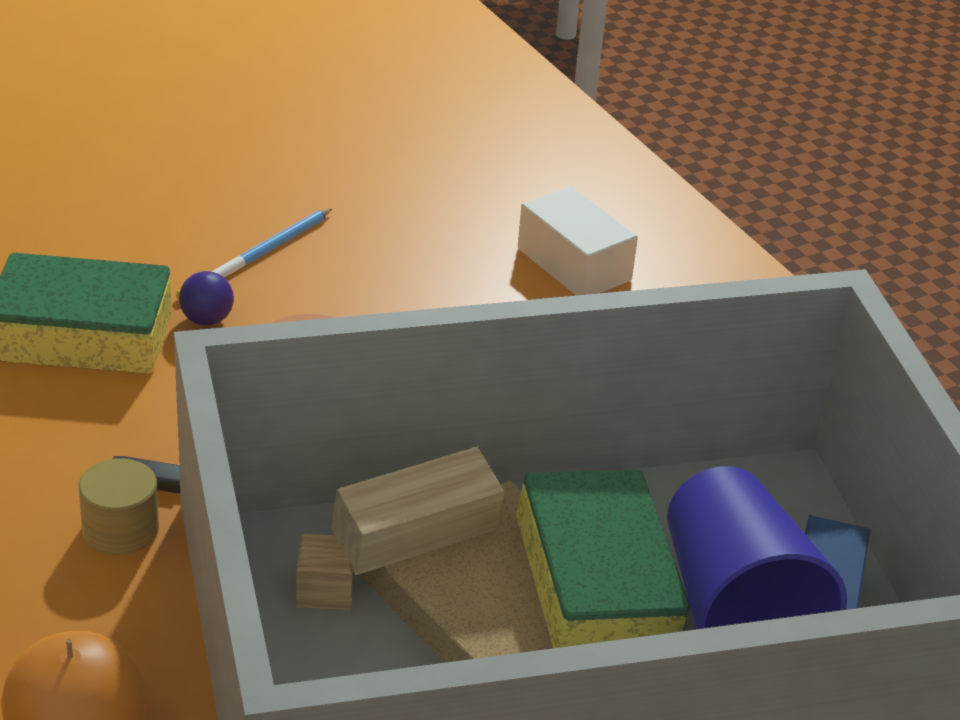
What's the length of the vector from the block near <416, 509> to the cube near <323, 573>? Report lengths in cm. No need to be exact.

The distance is about 6 cm.

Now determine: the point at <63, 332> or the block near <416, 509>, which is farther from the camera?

It would be the point at <63, 332>.

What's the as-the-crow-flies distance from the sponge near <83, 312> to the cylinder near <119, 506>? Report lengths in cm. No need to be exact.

roughly 17 cm

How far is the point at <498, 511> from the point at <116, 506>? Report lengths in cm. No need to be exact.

Around 20 cm, point to point.

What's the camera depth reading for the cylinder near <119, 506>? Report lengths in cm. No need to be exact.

Estimated at 102 cm.

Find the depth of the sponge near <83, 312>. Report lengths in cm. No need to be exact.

Maybe 114 cm.

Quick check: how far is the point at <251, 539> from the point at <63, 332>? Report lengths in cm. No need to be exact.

Somewhere around 19 cm.

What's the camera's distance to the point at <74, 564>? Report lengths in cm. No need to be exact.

Somewhere near 103 cm.

